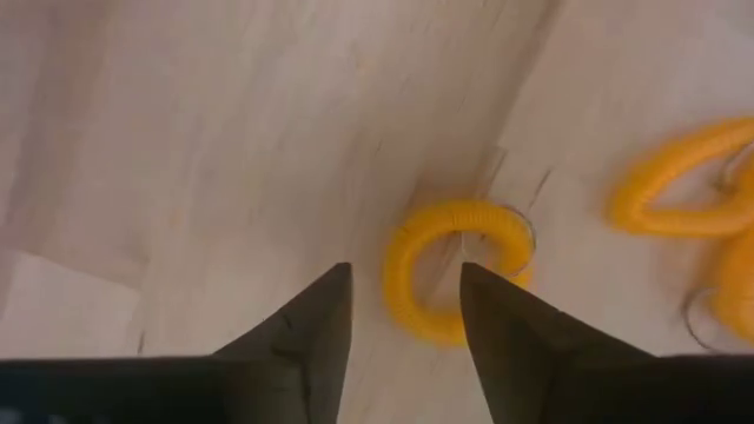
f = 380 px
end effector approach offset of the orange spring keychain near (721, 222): 2.3 cm
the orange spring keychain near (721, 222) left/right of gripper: right
